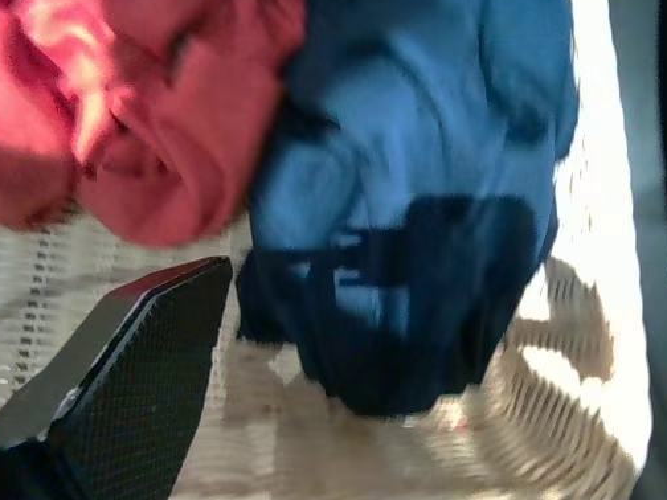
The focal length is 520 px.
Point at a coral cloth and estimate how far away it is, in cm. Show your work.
Location: (402, 201)
Opposite edges: (278, 123), (550, 172)
Span in pixels = √((550 - 278)² + (172 - 123)²) = 276 px
Real span ≈ 11.1 cm
Depth = focal length × real span / span in pixels = 520 × 11.1 / 276 = 20.9 cm
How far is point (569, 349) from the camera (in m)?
0.22
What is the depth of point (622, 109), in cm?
24.7
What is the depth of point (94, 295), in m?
0.22
